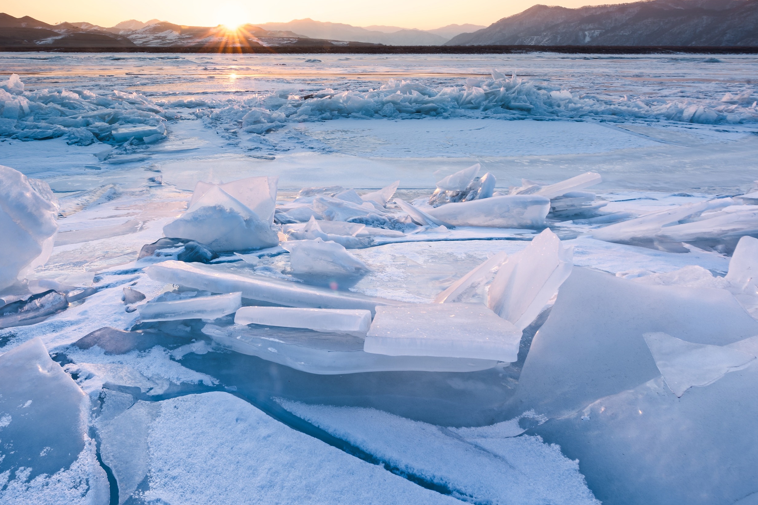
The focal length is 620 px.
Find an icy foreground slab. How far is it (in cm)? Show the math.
Pixel: (466, 461)
Edge pixels: (280, 402), (598, 504)
Size in the image = sqrt((598 - 280)^2 + (504 - 402)^2) = 334 px
Actual size: about 62.5 cm
Depth = focal length * actual size / size in the image = 620 * 62.5 / 334 = 116.0 cm
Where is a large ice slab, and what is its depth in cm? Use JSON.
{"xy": [273, 473], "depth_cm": 113.2}
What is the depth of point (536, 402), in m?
1.304
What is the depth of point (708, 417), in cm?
113.6
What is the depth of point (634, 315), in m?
1.364
